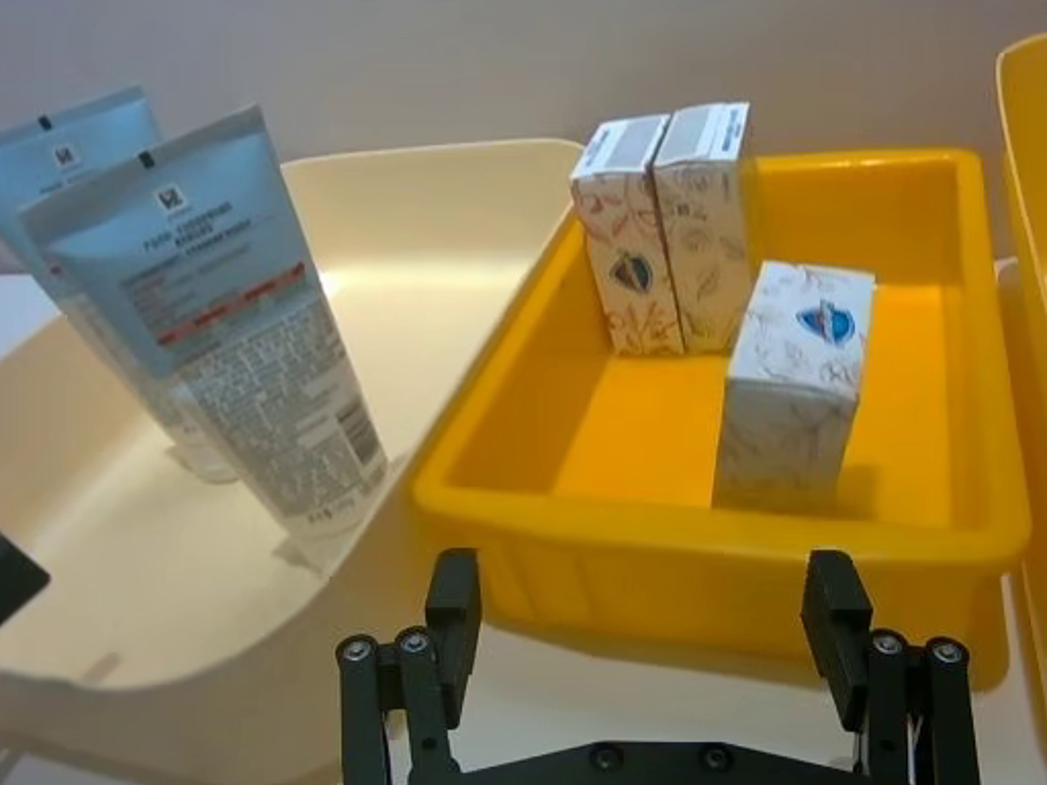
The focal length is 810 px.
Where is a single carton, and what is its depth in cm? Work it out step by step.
Location: (794, 385)
Edge pixels: (729, 375), (860, 397)
Span in the image = √((860 − 729)² + (397 − 375)²) = 133 px
True span ≈ 3.4 cm
Distance from the camera = focal length × true span ÷ span in the image = 810 × 3.4 ÷ 133 = 20.7 cm
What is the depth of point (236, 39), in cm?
46.9
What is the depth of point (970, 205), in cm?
32.7
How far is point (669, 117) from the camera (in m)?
0.37
